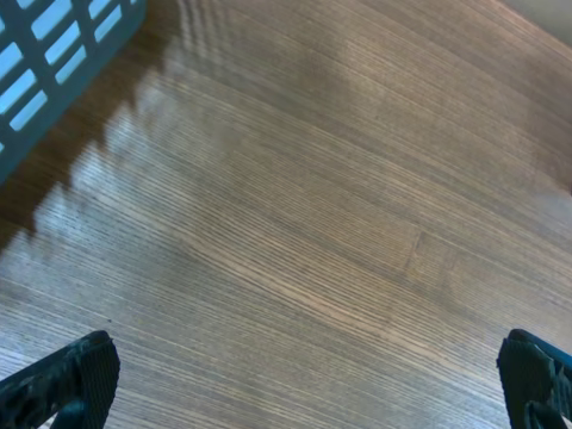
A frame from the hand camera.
true distance pixel (95, 91) to pixel (162, 317) - 17.1 centimetres
estimated 3D distance, pixel (13, 254) to pixel (548, 74) - 50.2 centimetres
closer to viewer pixel (548, 74) vs pixel (509, 297) - Pixel (509, 297)
depth of pixel (162, 317) - 26.3 centimetres
straight-line distance pixel (509, 297) to pixel (308, 169) - 20.5 centimetres
pixel (308, 169) camera depth - 30.9 centimetres
estimated depth of pixel (13, 254) - 25.5 centimetres
